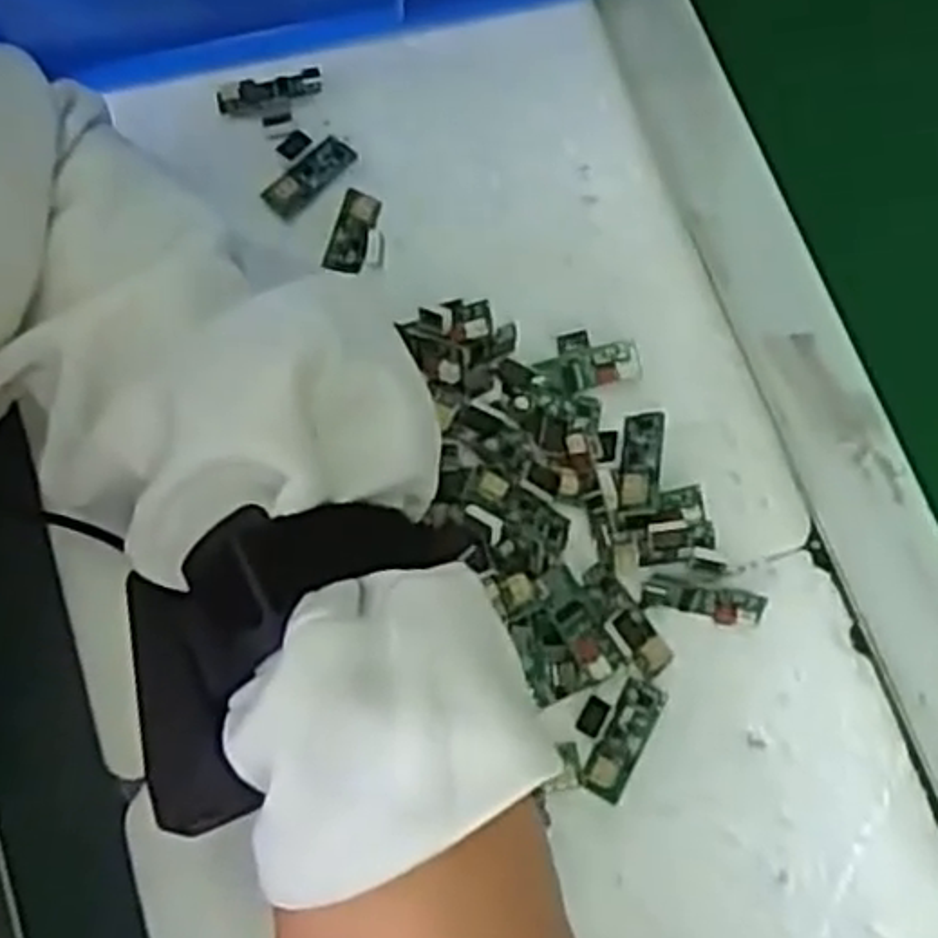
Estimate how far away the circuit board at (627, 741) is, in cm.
37.2
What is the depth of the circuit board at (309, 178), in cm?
42.2
